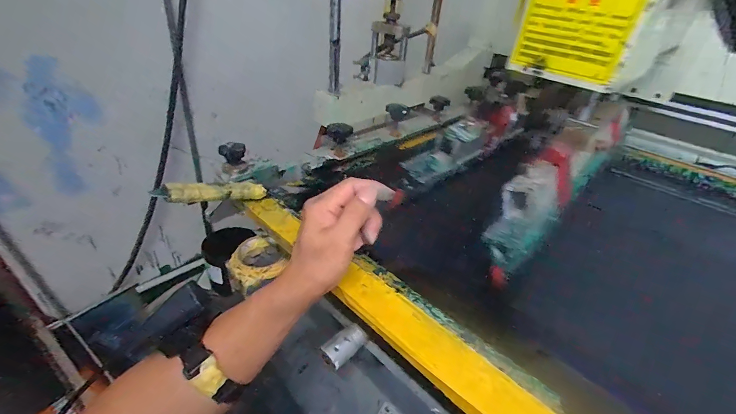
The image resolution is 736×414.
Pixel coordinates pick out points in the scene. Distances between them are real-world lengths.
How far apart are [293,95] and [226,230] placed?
3.597 ft

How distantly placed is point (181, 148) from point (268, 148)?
1.649 feet

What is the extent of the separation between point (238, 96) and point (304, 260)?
4.278ft

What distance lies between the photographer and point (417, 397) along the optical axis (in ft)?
1.390

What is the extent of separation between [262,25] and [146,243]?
3.117 ft

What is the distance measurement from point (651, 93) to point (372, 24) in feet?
2.019

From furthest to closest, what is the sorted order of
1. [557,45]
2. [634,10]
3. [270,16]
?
[270,16]
[557,45]
[634,10]

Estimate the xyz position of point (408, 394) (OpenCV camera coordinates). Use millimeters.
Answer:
(52, 241, 437)

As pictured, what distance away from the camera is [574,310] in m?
0.770

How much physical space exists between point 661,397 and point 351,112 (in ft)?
2.592

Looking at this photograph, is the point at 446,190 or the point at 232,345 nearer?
the point at 232,345

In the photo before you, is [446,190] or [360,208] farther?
[446,190]

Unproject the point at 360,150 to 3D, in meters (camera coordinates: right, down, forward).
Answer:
(-0.014, -0.106, 0.636)

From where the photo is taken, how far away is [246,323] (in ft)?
1.025

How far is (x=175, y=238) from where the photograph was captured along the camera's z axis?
1.400 metres

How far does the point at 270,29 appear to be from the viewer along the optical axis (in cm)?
138.2

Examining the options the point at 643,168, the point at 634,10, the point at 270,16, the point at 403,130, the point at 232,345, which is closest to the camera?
the point at 232,345

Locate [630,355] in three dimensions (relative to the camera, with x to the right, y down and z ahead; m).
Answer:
(0.527, 0.298, 0.683)

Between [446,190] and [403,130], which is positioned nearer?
[446,190]

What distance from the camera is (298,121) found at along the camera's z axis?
1.810 metres

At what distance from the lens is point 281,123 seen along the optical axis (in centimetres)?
174.1

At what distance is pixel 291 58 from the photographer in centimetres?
156.2

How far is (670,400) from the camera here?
0.615 meters
